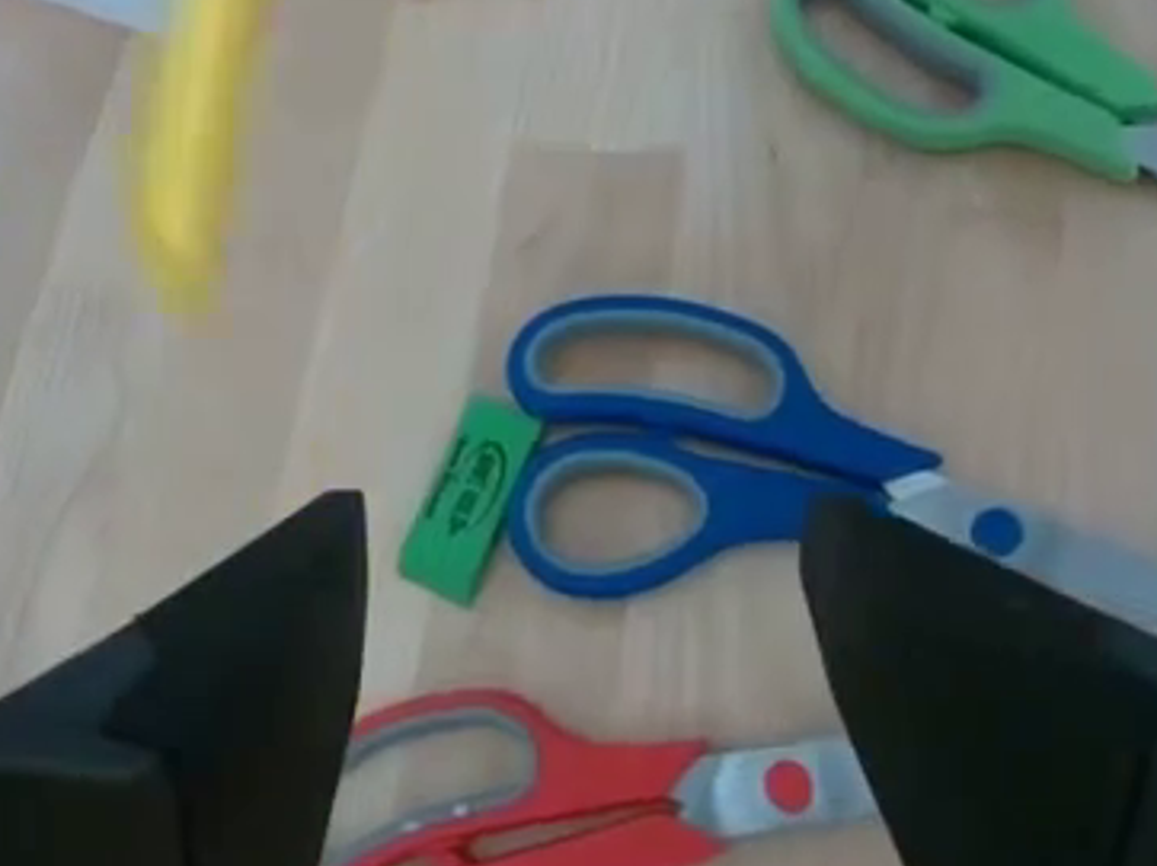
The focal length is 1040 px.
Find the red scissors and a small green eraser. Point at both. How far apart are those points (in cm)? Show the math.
Red scissors: at (663, 800), depth ~ 21.8 cm
Small green eraser: at (449, 544), depth ~ 24.8 cm
Gap across the image ~ 6.8 cm
Depth gap = 24.8 - 21.8 = 3.0 cm
Total distance = sqrt(gap across the image**2 + depth gap**2) = sqrt(6.8**2 + 3.0**2) = 7.4 cm
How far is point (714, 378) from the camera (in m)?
0.254
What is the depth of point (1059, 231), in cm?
24.7
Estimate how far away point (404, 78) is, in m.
0.308
